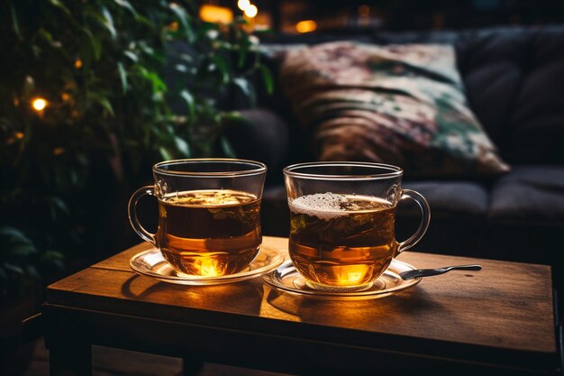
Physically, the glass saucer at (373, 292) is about 13.8 cm in length.
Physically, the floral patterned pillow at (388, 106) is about 43.0 cm in length.
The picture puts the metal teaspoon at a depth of 77.5 cm.
